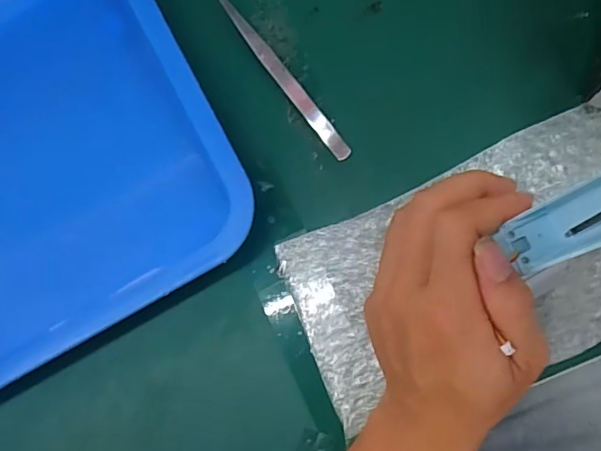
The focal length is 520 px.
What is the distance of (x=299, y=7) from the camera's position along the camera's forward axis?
34.1 centimetres

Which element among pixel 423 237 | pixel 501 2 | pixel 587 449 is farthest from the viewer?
pixel 587 449

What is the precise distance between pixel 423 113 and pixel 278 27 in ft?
0.35

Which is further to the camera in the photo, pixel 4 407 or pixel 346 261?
pixel 4 407

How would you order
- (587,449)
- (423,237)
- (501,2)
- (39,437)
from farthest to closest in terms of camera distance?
(587,449) → (39,437) → (501,2) → (423,237)

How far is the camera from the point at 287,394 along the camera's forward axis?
313 millimetres

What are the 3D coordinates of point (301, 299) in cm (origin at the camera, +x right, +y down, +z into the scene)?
(0.2, 4.5, 31.4)

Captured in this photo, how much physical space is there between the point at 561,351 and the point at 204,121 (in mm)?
236

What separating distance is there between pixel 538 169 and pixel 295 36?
16.8 centimetres

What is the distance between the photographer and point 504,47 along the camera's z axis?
304 millimetres

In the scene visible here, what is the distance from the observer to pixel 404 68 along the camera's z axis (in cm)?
32.0

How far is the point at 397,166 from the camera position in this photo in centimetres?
31.1

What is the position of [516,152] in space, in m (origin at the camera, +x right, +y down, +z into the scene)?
(0.122, -0.041, 0.291)

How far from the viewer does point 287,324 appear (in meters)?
0.32

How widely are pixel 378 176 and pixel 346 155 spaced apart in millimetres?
24

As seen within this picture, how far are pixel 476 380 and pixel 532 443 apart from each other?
0.819 feet

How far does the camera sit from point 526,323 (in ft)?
0.70

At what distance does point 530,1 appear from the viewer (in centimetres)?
29.8

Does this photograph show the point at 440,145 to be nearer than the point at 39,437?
Yes

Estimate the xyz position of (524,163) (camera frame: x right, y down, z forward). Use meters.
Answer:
(0.125, -0.034, 0.288)

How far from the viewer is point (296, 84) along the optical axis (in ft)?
1.07

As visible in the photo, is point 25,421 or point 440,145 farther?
point 25,421
